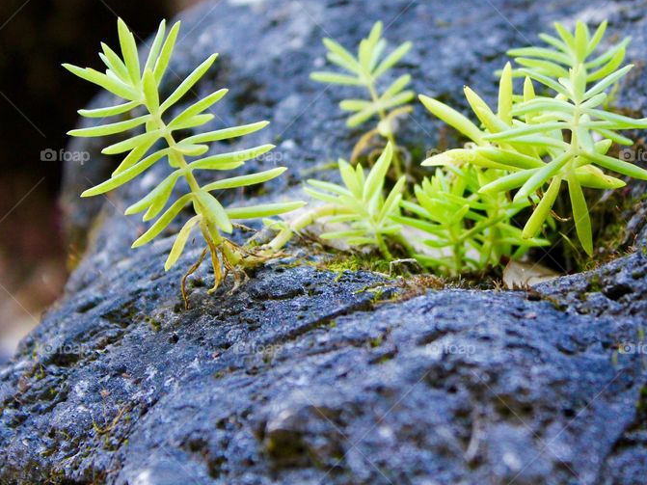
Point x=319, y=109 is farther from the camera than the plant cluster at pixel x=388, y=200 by 6.8 centimetres.
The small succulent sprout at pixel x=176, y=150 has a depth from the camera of 26.3 centimetres.
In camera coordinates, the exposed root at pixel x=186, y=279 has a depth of 28.2 centimetres.
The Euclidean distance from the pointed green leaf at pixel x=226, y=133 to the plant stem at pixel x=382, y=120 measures 7.2 centimetres.
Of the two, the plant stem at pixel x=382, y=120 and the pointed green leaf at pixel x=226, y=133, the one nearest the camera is the pointed green leaf.
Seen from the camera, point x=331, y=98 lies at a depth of 35.4 centimetres.
